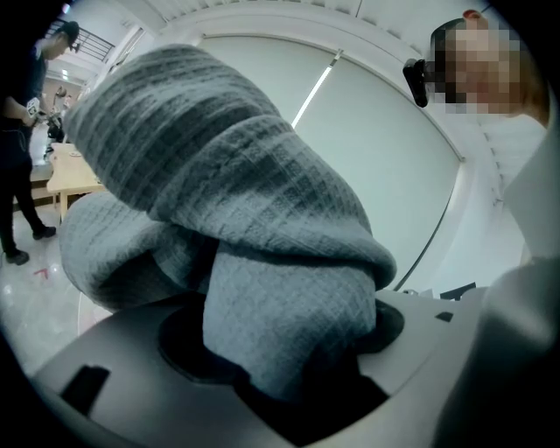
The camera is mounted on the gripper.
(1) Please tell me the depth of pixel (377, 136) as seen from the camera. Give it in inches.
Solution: Roughly 31.8 inches.
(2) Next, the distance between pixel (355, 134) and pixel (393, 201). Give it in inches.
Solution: It's about 25.1 inches.
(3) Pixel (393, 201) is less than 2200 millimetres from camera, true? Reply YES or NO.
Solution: YES.
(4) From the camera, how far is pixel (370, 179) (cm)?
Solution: Its depth is about 89.6 centimetres.
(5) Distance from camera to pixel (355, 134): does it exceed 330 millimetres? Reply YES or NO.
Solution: YES.
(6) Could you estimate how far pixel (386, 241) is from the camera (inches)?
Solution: Estimated at 39.4 inches.
